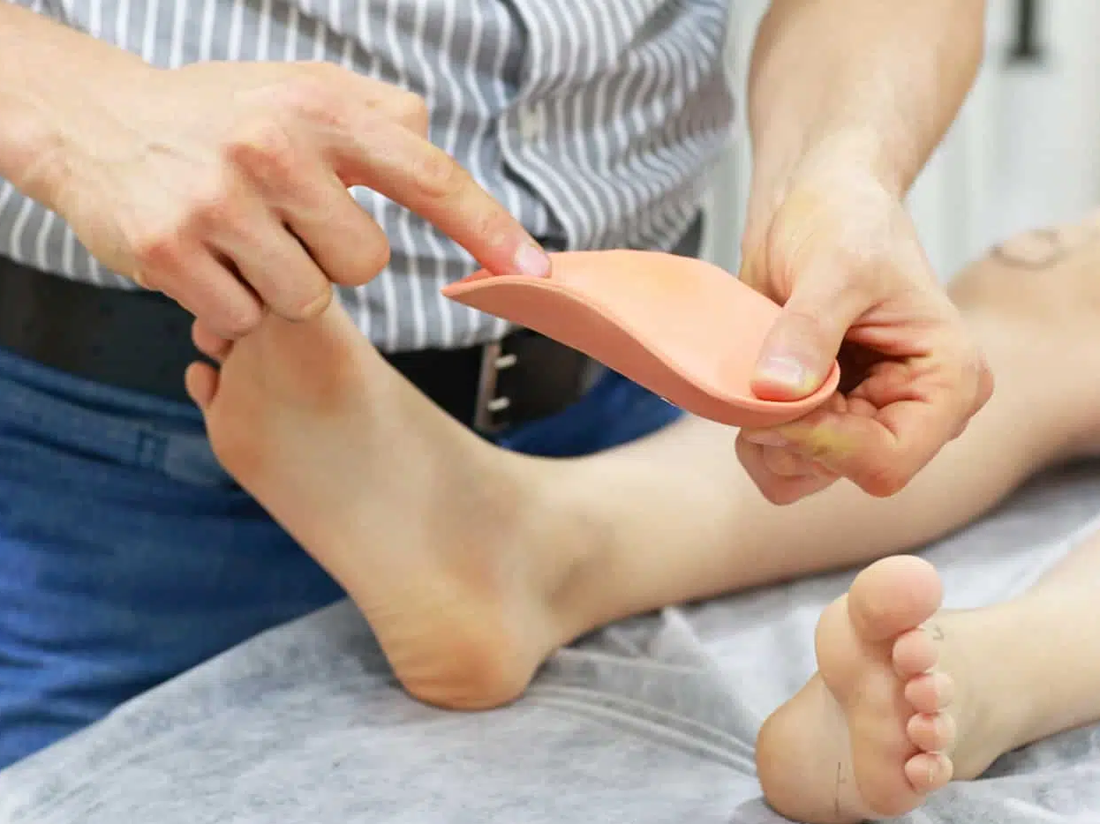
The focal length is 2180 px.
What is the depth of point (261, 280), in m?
0.791
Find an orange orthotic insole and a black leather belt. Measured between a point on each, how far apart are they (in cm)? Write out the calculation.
Orange orthotic insole: pixel (651, 325), depth: about 81.0 cm
Black leather belt: pixel (165, 344), depth: about 98.7 cm
Gap in the image plane: about 21.6 cm
Depth gap = 98.7 - 81.0 = 17.7 cm
Total distance = sqrt(gap in the image plane^2 + depth gap^2) = sqrt(21.6^2 + 17.7^2) = 27.9 cm
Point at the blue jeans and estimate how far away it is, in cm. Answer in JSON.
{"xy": [68, 556], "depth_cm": 101.2}
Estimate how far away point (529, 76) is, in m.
0.999
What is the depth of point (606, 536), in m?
0.993
